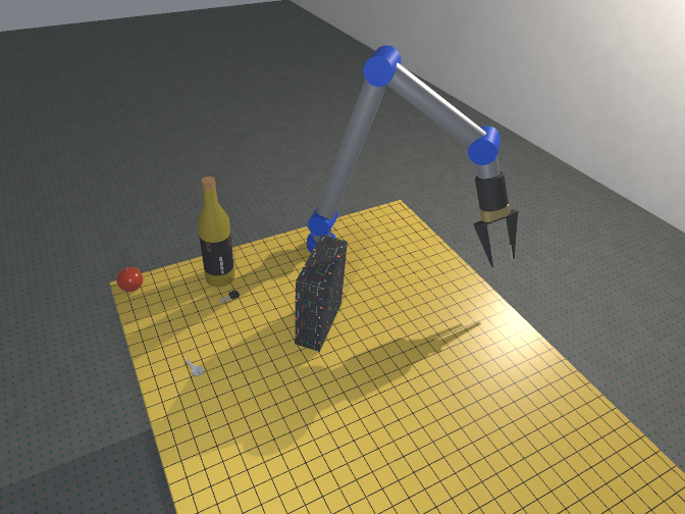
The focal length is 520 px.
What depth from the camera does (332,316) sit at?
123.4 cm

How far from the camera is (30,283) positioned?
2.193 metres

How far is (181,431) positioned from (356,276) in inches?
23.21

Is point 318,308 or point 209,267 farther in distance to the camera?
point 209,267

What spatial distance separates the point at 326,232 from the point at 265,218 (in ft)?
4.337

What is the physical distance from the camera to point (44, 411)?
5.747ft

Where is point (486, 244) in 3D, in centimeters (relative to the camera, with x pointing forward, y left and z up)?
(126.0, -34.4, 3.1)

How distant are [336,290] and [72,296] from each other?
58.65 inches

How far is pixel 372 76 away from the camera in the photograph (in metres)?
1.068

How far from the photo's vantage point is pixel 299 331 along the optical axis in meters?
1.165

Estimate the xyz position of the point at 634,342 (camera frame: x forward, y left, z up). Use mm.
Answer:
(2195, -1195, -349)

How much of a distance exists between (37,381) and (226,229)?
1.163 meters

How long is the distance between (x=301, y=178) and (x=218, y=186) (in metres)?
0.463

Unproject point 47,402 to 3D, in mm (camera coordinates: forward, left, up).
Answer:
(1778, 1042, -513)

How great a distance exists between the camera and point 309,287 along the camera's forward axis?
3.480 feet

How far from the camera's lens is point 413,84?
3.556ft

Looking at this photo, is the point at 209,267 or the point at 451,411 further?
the point at 209,267

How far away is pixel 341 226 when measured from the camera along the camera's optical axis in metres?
1.537

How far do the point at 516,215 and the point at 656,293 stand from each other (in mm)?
1564

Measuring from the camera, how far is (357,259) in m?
1.434
